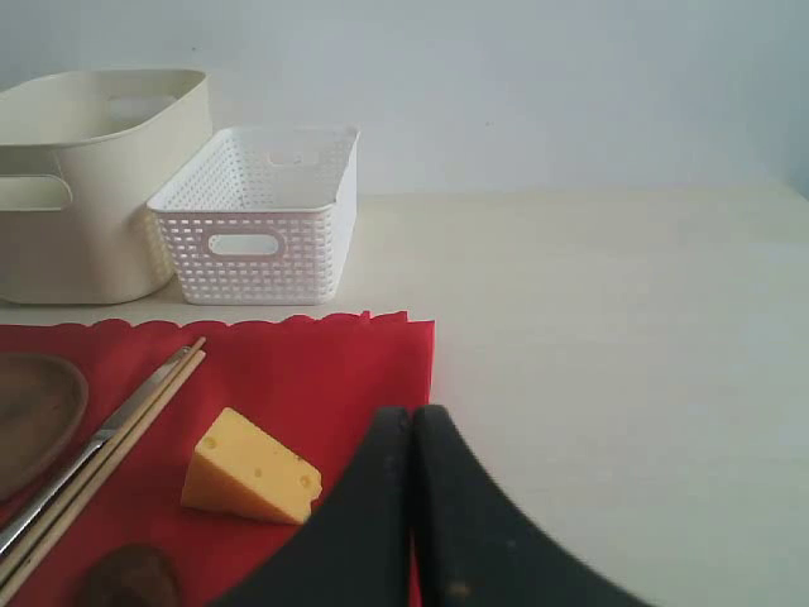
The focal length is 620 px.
Along the gripper's pointing direction, the cheese lies ahead of the fingertips by 17.2 centimeters.
To line the gripper up with the cheese, it should move 7.9 centimeters to the left and 13.3 centimeters down.
